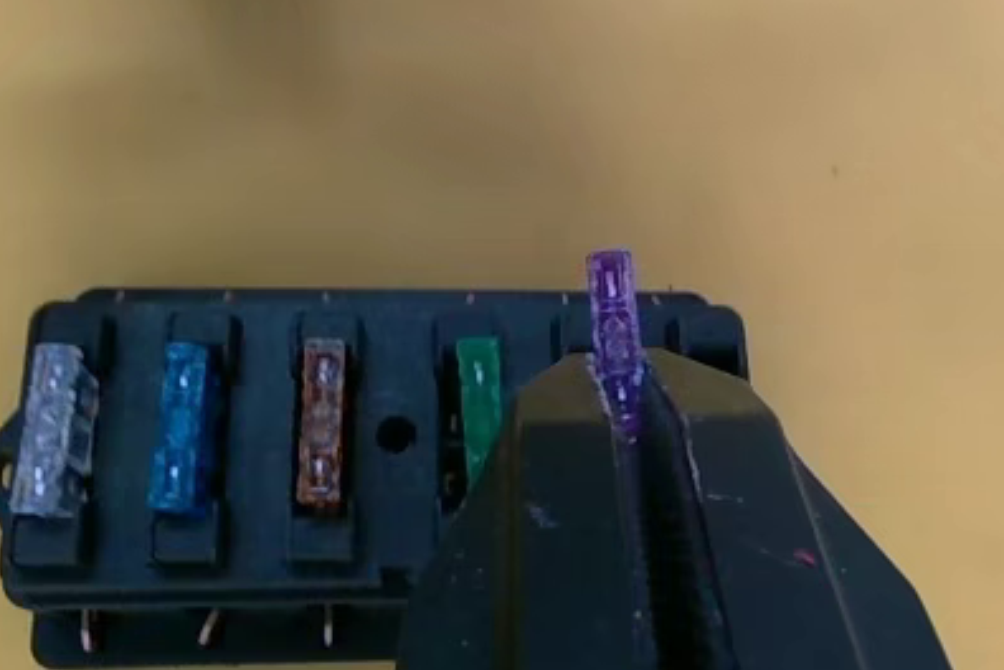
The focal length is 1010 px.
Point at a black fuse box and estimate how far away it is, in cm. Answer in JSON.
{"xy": [262, 577], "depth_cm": 11.9}
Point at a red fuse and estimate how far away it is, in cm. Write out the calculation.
Pixel: (323, 369)
Endpoints: (320, 513), (324, 341)
Size in the image = sqrt((324 - 320)**2 + (513 - 341)**2) = 172 px
Physical size ~ 2.1 cm
Depth = focal length * physical size / size in the image = 1010 * 2.1 / 172 = 12.3 cm
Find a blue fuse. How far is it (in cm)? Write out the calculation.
Pixel: (188, 404)
Endpoints: (177, 516), (198, 344)
Size in the image = sqrt((198 - 177)**2 + (516 - 344)**2) = 173 px
Physical size ~ 2.1 cm
Depth = focal length * physical size / size in the image = 1010 * 2.1 / 173 = 12.3 cm
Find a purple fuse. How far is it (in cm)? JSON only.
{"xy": [612, 280], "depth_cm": 11.2}
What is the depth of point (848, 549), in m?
0.069
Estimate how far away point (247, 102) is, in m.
0.161
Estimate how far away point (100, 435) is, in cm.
12.1
